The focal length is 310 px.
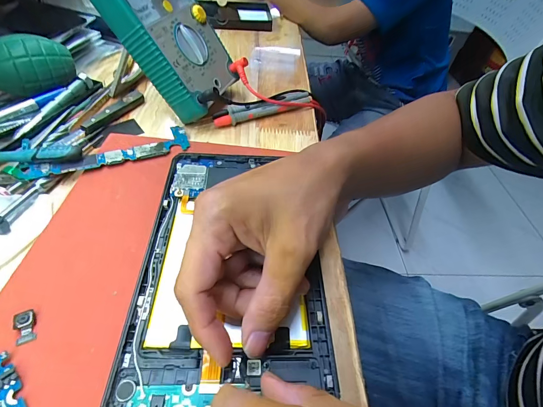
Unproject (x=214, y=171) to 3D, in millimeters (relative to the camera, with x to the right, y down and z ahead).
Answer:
(-53, -30, 283)

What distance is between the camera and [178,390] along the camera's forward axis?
0.541 ft

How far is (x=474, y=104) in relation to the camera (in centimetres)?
29.9

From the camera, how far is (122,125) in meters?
0.34

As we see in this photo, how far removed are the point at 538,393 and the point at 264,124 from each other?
36.9 cm

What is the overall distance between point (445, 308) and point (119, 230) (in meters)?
0.38

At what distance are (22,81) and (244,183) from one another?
0.31 metres

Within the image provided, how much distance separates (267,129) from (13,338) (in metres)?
0.28

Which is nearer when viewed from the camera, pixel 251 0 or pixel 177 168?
pixel 177 168

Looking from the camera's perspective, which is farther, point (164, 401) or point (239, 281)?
point (239, 281)

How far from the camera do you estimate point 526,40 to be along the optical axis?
0.62m

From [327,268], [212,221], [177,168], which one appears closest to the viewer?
[212,221]

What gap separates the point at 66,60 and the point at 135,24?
0.12 meters

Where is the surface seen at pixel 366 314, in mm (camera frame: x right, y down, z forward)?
(118, 137, 382)

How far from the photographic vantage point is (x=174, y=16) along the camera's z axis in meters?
0.31

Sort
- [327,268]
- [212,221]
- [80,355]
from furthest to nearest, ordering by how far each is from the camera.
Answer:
1. [327,268]
2. [80,355]
3. [212,221]

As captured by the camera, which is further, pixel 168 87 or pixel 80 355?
pixel 168 87

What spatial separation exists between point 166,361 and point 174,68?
259 mm

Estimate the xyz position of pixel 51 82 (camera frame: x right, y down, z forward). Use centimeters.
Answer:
(-23.9, -13.1, 33.4)

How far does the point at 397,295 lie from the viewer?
0.39m

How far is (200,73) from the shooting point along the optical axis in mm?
328

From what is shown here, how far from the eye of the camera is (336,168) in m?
0.20

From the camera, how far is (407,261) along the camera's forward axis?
3.761ft
